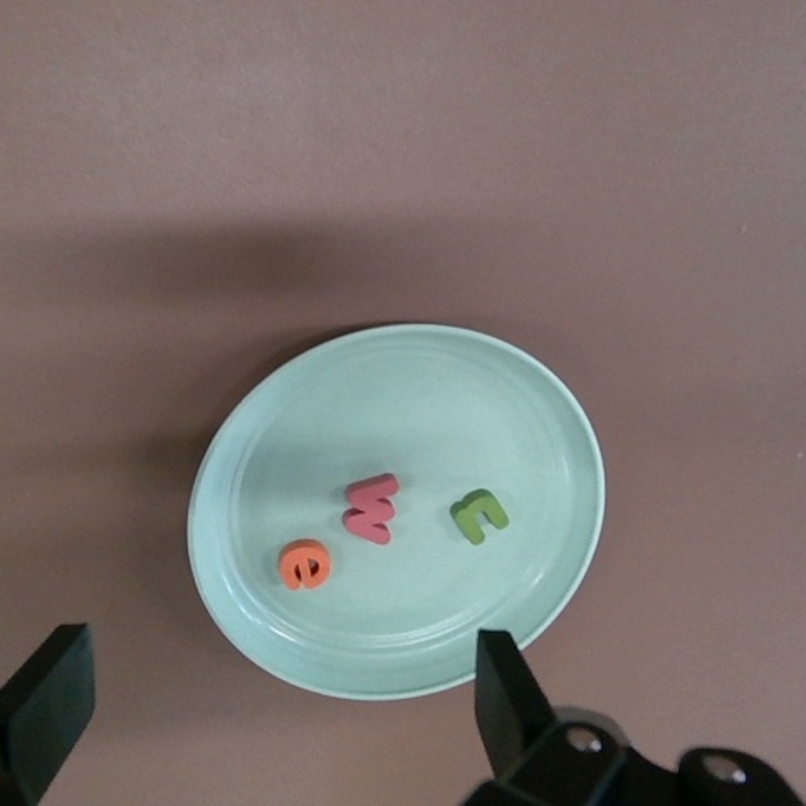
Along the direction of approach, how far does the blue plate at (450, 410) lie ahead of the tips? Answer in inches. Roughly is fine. Close to 6 inches.
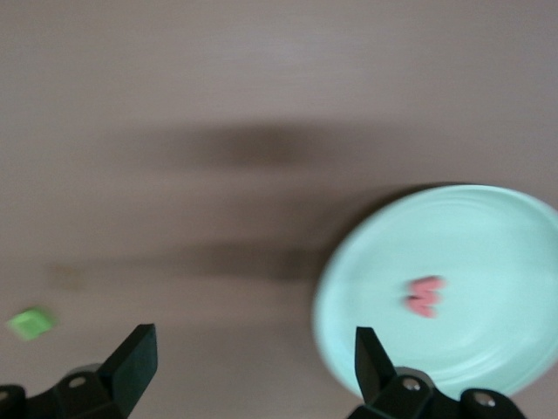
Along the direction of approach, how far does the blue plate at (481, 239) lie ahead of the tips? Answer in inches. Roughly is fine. Close to 4 inches.
